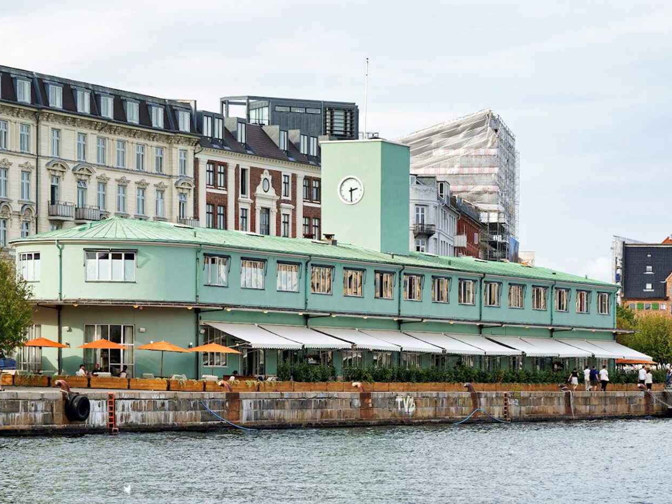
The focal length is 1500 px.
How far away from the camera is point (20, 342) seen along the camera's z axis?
71.6 metres

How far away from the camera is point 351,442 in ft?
214

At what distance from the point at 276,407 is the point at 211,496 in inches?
877

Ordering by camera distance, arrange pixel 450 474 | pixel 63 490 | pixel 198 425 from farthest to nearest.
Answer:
1. pixel 198 425
2. pixel 450 474
3. pixel 63 490

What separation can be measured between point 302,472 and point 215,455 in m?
4.82

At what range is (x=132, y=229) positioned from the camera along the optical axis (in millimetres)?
78385

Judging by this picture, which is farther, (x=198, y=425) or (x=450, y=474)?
(x=198, y=425)

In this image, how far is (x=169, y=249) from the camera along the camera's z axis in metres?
76.2

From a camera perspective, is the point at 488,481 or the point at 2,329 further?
the point at 2,329

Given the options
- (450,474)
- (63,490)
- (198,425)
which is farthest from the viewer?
(198,425)

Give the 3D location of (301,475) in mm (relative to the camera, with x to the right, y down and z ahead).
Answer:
(-1203, 7826, 52615)

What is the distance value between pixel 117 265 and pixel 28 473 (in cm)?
2717

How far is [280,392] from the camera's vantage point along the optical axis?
69.5 metres

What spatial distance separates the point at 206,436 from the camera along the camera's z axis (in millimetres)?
64566

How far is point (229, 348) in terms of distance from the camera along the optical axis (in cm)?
7457

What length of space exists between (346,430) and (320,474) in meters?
18.1

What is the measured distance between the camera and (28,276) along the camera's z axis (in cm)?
7789

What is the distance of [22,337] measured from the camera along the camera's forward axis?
71.6 metres

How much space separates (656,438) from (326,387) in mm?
17726

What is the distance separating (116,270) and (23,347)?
21.0ft

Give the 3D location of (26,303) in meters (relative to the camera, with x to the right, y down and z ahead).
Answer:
(-14.92, 2.50, 72.27)

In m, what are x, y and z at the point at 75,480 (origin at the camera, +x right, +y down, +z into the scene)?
(-8.41, 7.36, 48.47)
